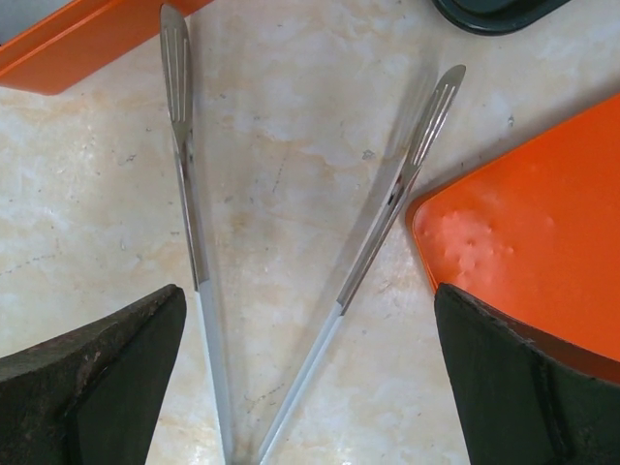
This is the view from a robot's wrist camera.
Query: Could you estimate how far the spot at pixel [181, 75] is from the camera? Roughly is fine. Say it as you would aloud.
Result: Twenty-three centimetres.
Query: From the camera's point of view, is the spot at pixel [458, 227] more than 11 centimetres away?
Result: Yes.
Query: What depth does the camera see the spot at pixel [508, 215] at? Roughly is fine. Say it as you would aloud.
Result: Twenty-five centimetres.
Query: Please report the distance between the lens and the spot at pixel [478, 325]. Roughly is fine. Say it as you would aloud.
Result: Eleven centimetres.
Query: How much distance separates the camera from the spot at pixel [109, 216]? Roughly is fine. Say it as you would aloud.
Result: Twenty-five centimetres.
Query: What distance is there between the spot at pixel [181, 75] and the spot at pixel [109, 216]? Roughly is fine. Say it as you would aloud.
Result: Nine centimetres.
